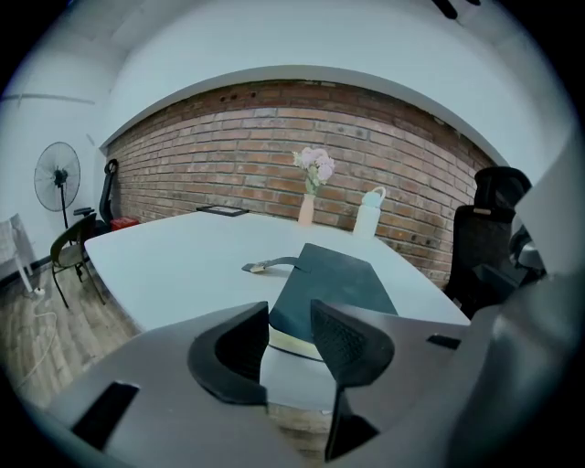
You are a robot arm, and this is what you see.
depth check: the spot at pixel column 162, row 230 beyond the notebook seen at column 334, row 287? yes
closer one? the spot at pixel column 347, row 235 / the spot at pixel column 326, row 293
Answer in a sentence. It's the spot at pixel column 326, row 293.
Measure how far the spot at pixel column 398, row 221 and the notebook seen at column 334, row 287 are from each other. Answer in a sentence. The distance is about 24.8 inches.
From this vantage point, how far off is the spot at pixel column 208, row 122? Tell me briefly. Roughly 23.0 inches.
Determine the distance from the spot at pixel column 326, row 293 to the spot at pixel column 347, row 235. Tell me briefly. Best guess: 17.1 inches.
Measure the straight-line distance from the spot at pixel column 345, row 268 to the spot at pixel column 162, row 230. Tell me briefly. Around 17.4 inches.
